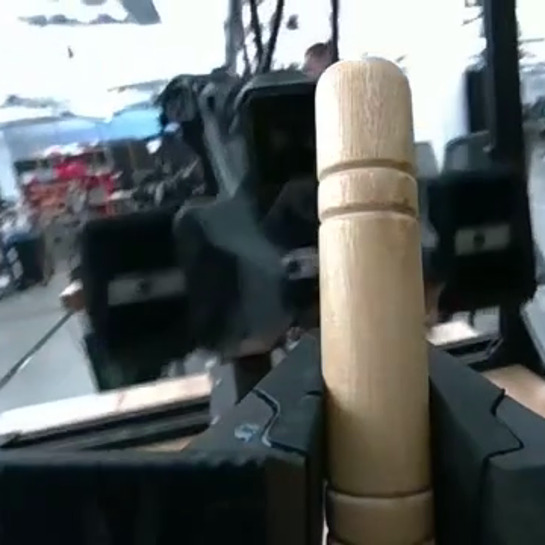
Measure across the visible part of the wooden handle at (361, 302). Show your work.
Real span ≈ 1.7 cm
Edges: (321, 304), (423, 300)
Apparent span = √((423 − 321)² + (304 − 300)²) = 102 px
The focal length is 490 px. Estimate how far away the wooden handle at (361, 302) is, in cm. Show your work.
Distance from the camera = focal length × real span / apparent span = 490 × 1.7 / 102 = 8.2 cm
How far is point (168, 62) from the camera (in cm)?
465.5
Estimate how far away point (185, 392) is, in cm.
74.2
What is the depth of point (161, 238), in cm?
18.9
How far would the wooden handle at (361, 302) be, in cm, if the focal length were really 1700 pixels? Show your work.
Distance from the camera = focal length × real span / apparent span = 1700 × 1.7 / 102 = 28.3 cm
